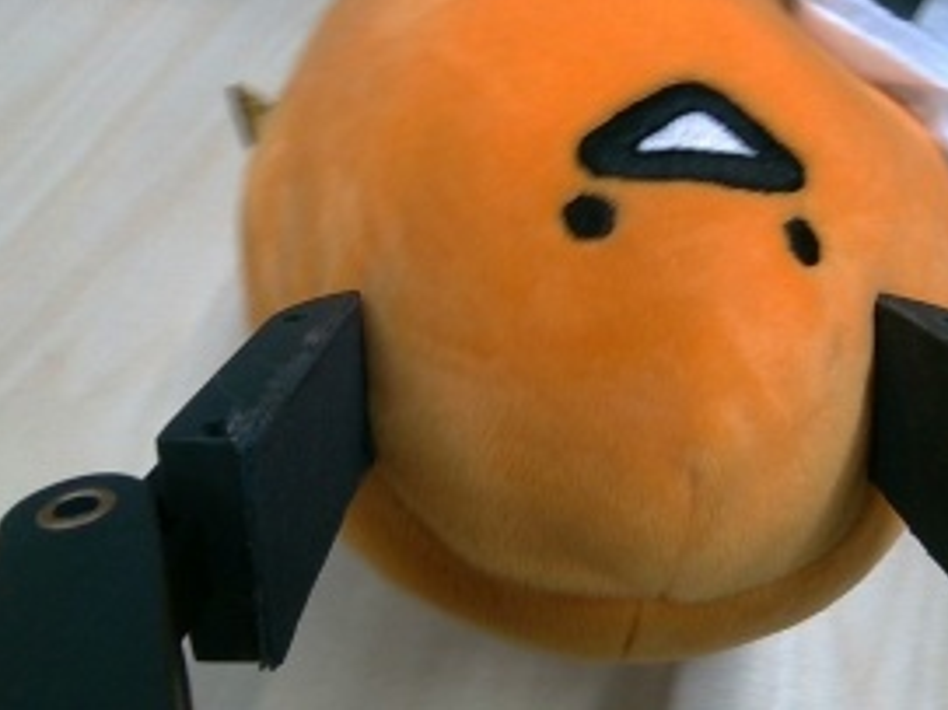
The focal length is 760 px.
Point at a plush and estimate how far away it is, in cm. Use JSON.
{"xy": [613, 194], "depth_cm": 8.7}
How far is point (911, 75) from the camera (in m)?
0.12
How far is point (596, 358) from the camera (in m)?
0.08
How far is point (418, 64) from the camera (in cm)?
9.4
